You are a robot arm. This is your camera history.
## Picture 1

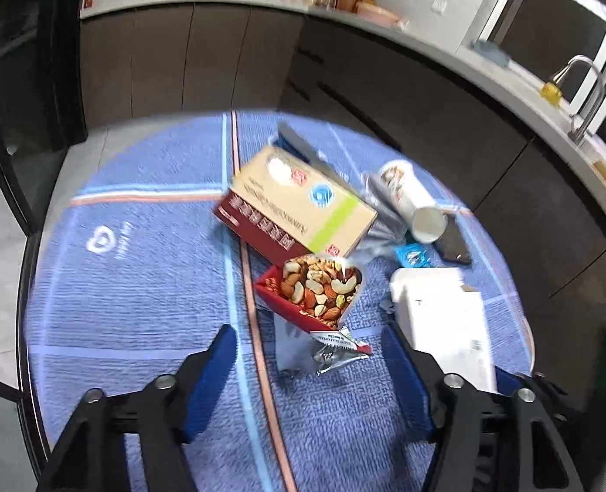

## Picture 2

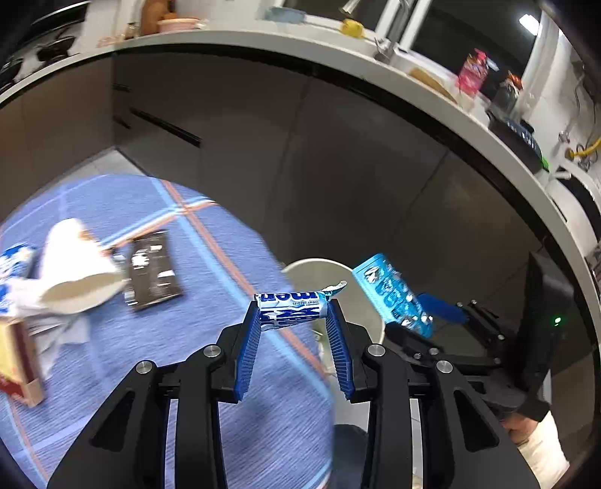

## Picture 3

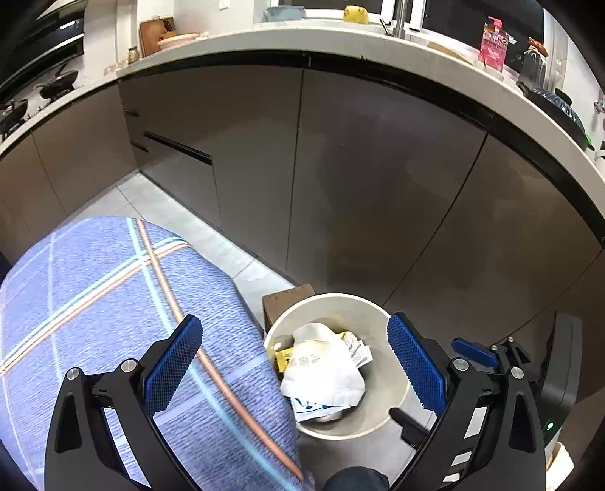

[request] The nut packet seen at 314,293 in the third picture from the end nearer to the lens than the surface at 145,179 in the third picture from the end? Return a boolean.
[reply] True
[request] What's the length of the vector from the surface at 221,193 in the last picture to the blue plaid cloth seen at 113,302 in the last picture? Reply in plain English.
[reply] Going straight from the surface at 221,193 in the last picture to the blue plaid cloth seen at 113,302 in the last picture covers 0.658 m.
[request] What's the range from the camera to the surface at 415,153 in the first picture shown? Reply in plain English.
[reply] The range from the camera to the surface at 415,153 in the first picture shown is 0.801 m.
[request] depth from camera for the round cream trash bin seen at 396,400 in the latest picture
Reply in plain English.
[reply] Seen from the camera, the round cream trash bin seen at 396,400 in the latest picture lies at a depth of 0.231 m.
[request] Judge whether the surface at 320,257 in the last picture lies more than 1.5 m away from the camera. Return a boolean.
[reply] False
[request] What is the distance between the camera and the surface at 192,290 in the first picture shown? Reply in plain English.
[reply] The image puts the surface at 192,290 in the first picture shown at a depth of 0.198 m.
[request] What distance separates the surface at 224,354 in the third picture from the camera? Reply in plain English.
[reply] The depth of the surface at 224,354 in the third picture is 0.154 m.
